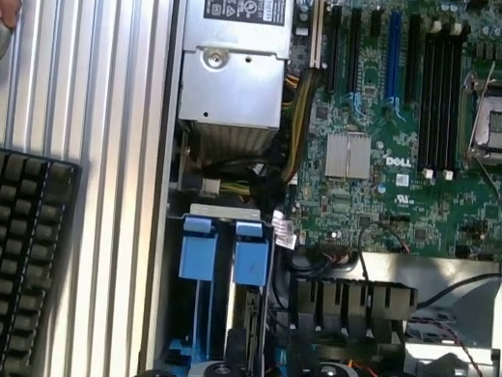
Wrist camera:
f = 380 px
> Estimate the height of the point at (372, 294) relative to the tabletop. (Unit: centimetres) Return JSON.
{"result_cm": 8.9}
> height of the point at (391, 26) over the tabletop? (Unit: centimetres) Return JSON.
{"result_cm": 1.9}
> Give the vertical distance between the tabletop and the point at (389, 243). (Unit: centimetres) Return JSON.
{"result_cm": 1.8}
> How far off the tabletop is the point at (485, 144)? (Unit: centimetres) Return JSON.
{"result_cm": 1.7}
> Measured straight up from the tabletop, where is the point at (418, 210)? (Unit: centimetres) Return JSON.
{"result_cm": 1.7}
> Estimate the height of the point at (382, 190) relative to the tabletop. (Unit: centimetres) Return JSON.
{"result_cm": 2.6}
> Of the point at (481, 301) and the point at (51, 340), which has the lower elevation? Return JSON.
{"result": "point at (51, 340)"}
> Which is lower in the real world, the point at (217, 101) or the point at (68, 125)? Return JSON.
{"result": "point at (68, 125)"}
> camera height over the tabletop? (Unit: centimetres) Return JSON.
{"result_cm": 39.4}
